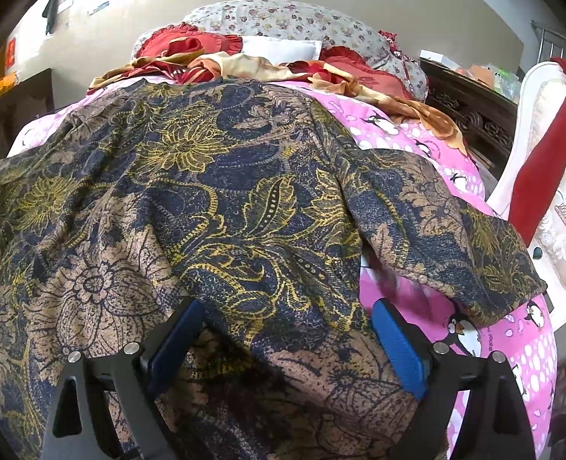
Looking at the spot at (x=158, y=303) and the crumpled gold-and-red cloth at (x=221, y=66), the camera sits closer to the spot at (x=158, y=303).
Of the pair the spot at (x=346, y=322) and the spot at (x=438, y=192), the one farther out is the spot at (x=438, y=192).
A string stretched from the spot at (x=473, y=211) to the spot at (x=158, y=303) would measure 29 centimetres.
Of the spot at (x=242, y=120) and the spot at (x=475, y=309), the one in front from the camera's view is the spot at (x=475, y=309).
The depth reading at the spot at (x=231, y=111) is 21 centimetres.
